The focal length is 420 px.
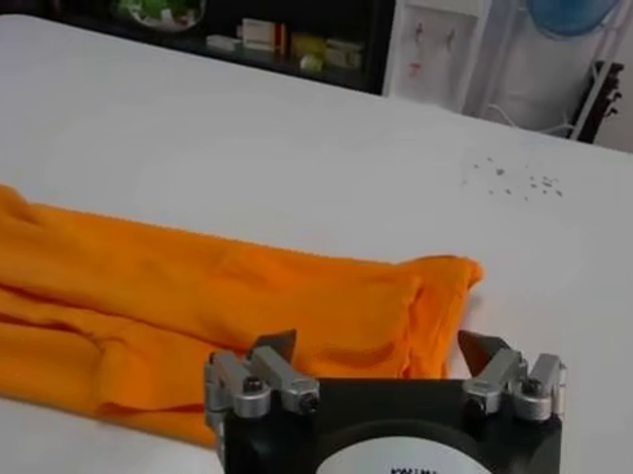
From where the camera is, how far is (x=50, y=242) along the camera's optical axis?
33.1 centimetres

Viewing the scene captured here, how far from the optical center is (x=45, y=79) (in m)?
0.594

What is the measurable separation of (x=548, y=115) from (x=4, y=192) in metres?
1.884

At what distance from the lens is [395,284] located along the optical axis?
305 mm

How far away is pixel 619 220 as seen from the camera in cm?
42.1

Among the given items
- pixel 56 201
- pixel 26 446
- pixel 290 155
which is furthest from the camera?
pixel 290 155

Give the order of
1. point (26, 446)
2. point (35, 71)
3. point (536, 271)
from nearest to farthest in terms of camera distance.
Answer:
1. point (26, 446)
2. point (536, 271)
3. point (35, 71)

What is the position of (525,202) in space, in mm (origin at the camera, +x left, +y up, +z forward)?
(-227, 37, 437)

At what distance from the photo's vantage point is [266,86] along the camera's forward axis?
0.632 metres

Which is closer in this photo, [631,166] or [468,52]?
[631,166]

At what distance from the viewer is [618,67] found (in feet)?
4.817

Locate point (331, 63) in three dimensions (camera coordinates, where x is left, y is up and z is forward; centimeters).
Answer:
(-6.9, 72.4, 176.6)

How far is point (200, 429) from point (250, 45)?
186.7cm

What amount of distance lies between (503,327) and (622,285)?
0.450 ft

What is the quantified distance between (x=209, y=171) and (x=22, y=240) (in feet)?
0.554

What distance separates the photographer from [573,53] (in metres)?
1.545

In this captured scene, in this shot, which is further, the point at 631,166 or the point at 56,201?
the point at 631,166

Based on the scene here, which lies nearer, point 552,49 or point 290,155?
point 290,155

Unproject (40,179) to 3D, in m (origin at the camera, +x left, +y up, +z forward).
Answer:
(0.253, 0.053, 0.414)

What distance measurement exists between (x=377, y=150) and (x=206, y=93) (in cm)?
25.8

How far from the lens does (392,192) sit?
1.424 feet

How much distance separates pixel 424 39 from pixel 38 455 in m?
1.489

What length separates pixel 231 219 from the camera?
15.12 inches
